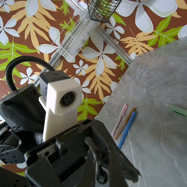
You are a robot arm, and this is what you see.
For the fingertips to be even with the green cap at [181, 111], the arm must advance 15 cm.
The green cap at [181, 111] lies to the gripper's right.
